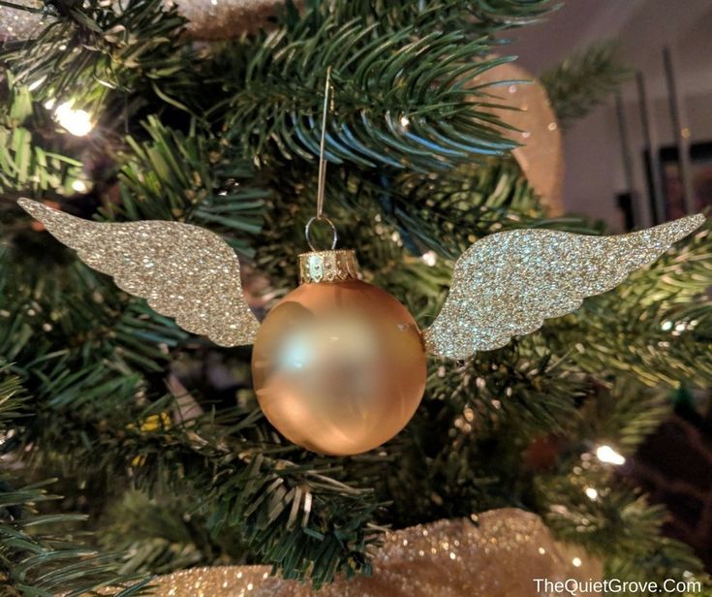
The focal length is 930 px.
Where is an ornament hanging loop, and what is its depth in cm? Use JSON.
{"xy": [322, 172], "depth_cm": 22.9}
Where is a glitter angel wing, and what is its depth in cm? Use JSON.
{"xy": [537, 281], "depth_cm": 21.5}
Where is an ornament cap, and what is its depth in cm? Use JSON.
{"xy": [328, 267], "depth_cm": 22.5}
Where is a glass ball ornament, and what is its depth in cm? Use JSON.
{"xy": [337, 361], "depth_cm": 21.1}
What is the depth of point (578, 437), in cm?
32.2
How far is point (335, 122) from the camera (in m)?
0.228
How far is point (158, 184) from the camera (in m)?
0.236
